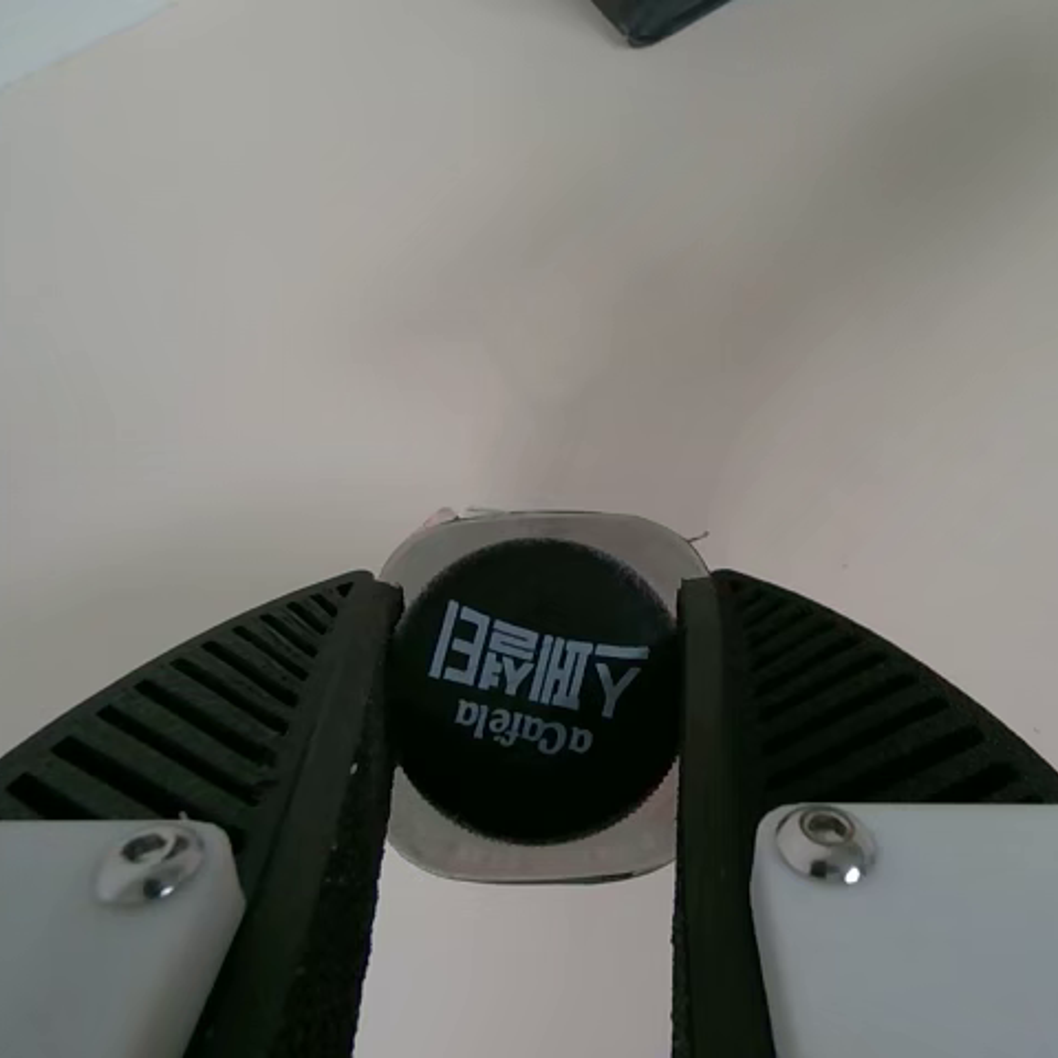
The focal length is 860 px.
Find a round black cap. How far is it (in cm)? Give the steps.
Pixel: (530, 693)
Edges: (533, 541), (533, 843)
Size in the image = 843 - 541 = 302 px
Real size: about 3.8 cm
Depth = focal length * real size / size in the image = 860 * 3.8 / 302 = 10.8 cm
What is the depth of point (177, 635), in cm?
29.3
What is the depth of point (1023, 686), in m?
0.295
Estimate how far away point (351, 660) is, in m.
0.104
